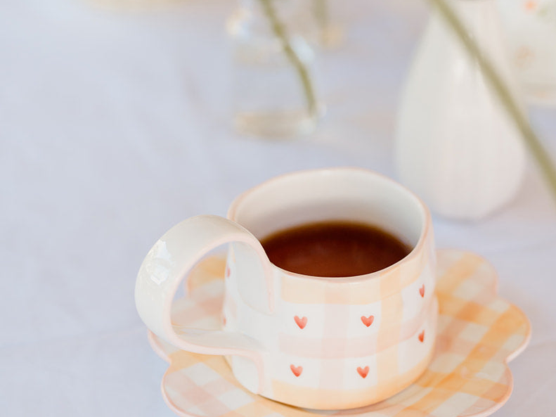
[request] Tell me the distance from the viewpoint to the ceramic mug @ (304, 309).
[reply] I'd estimate 605 mm.
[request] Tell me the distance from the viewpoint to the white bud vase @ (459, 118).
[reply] I'd estimate 737 mm.
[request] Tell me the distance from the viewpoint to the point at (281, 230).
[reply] I'd estimate 659 mm.
